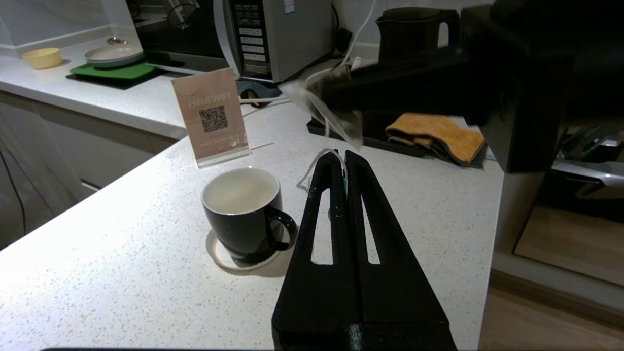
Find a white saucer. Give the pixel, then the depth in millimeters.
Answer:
[218,255], 425 millimeters

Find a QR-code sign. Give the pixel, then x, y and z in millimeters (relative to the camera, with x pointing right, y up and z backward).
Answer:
[211,114], at (-173, 105, -570)

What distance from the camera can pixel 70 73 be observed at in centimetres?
108.9

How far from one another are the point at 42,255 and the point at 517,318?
1280mm

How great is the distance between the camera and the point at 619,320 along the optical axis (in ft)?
3.412

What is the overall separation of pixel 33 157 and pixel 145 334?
141.9 cm

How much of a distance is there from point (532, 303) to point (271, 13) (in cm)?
123.2

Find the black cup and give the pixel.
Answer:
[241,206]

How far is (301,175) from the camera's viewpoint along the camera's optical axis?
0.557m

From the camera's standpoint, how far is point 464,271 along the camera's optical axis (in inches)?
15.27

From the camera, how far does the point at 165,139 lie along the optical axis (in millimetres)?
813

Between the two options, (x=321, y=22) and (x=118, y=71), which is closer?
(x=321, y=22)

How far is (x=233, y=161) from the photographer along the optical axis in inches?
23.77

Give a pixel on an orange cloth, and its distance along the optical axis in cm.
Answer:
(435, 137), 55.0 cm

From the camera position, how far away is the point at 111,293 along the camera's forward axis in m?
0.388

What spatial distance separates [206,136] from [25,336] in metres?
0.357

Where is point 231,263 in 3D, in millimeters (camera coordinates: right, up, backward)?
(-102, -110, -416)

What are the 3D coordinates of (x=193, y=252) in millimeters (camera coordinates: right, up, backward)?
(-156, -101, -434)

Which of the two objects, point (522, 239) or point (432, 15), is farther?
point (522, 239)

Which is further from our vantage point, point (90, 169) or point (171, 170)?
point (90, 169)

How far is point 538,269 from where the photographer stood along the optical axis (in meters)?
1.108
